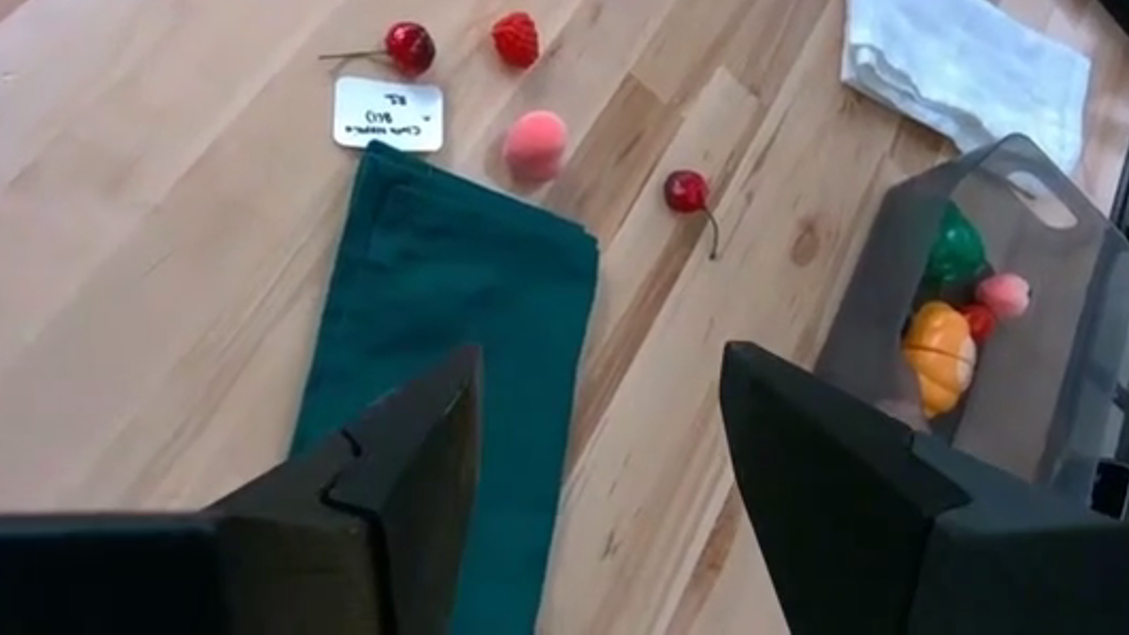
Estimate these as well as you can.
the white tag_width ... 1.2 in
length of the white tag ... 1.9 in
the green cloth camera distance ... 12.7 in
